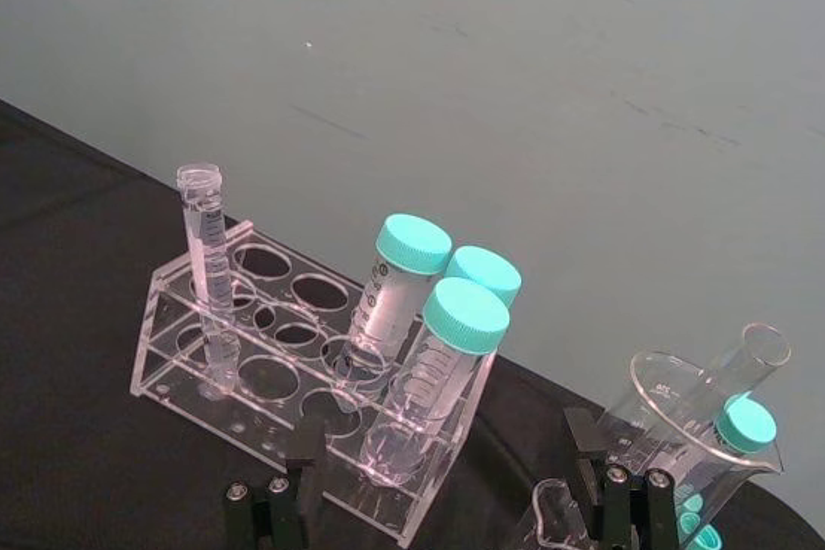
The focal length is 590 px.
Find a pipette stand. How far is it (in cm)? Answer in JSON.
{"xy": [295, 306], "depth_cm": 30.7}
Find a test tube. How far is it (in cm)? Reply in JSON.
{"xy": [200, 179], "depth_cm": 24.8}
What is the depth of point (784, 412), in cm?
74.2
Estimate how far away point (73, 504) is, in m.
0.24
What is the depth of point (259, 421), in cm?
29.2
